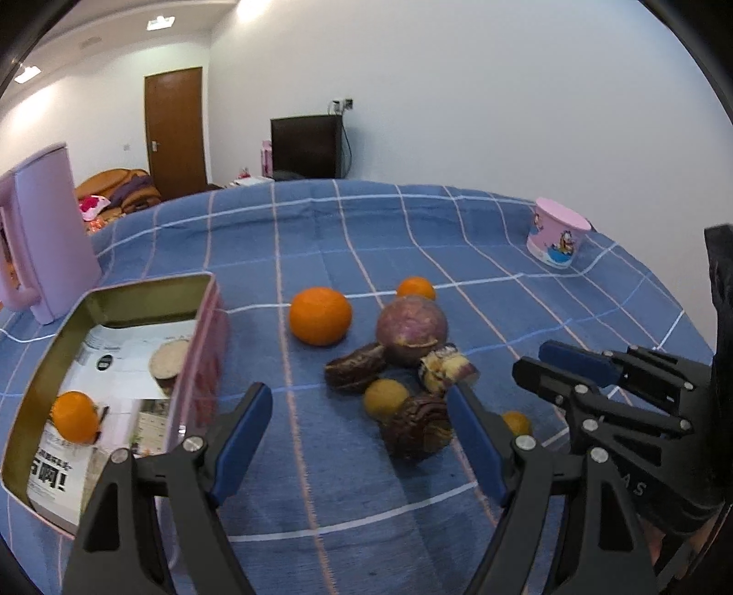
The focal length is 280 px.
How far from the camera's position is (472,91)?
82.6 centimetres

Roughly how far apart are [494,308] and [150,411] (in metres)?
0.303

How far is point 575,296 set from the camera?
0.946 feet

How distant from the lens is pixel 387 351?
0.575 feet

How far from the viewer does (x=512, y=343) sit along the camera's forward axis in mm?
214

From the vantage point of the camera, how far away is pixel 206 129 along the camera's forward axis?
2.979 m

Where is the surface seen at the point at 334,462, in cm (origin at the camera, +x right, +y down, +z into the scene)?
(-1.3, 8.0, 13.4)

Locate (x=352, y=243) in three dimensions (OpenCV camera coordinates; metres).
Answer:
(-0.007, -0.086, 0.340)

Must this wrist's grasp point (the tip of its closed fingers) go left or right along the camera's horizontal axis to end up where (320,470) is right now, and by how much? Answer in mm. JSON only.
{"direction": "left", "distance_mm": 20}

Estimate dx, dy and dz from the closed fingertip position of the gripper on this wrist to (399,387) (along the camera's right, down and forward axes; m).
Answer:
(0.023, 0.007, 0.021)

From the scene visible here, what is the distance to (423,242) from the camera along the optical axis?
1.188ft

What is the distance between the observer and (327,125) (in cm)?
132.2

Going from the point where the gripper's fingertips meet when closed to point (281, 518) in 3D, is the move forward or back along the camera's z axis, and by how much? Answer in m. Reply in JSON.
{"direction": "back", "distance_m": 0.024}

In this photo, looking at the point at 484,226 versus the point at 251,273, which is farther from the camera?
the point at 484,226

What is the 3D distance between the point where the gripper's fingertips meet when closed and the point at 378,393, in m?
0.023

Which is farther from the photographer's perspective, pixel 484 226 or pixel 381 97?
pixel 381 97

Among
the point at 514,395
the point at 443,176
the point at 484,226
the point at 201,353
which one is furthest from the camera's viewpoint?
the point at 443,176

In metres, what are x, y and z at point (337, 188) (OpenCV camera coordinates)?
(-0.029, -0.172, 0.361)

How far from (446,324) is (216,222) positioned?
1.010 feet

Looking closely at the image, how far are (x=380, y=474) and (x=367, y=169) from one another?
1.610 m

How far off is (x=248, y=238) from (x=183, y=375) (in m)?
0.243

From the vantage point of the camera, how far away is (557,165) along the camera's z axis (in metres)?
0.739

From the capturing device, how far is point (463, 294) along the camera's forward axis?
270 mm

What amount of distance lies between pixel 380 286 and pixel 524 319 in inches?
5.82

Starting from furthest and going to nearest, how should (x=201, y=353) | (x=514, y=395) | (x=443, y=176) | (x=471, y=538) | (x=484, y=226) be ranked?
(x=443, y=176), (x=484, y=226), (x=514, y=395), (x=201, y=353), (x=471, y=538)

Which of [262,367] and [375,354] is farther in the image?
[262,367]

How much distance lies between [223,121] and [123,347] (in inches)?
144.72
